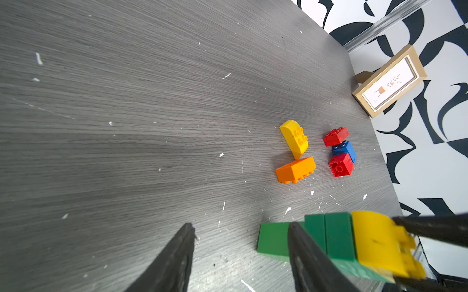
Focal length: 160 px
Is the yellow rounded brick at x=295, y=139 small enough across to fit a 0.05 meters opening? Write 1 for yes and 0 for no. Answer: 1
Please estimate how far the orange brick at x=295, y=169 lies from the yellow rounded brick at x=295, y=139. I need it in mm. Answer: Roughly 61 millimeters in a straight line.
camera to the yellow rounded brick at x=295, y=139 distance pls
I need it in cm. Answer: Its depth is about 27.4 centimeters.
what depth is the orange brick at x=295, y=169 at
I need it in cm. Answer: Estimated at 23.2 centimeters.
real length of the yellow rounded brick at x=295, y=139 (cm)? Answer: Around 5.9 centimeters long.
